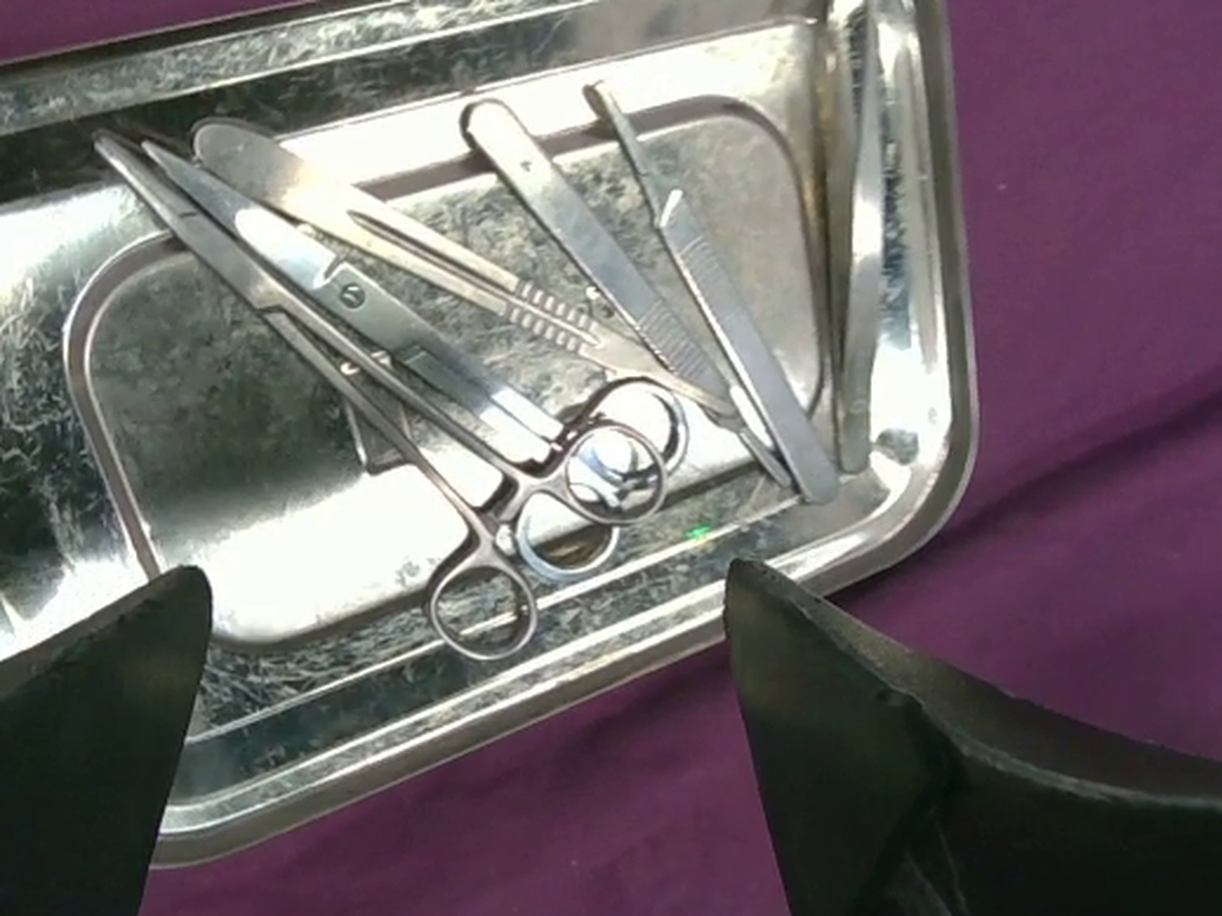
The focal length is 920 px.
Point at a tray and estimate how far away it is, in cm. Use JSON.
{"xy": [71, 422], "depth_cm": 18.2}
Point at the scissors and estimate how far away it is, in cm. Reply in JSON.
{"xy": [246, 241], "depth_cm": 18.5}
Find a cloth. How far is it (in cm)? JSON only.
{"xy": [585, 851], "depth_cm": 24.5}
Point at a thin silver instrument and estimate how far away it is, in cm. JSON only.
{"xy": [752, 359], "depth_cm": 23.1}
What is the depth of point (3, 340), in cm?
17.5
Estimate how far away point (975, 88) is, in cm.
23.8
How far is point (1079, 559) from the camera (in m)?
0.29
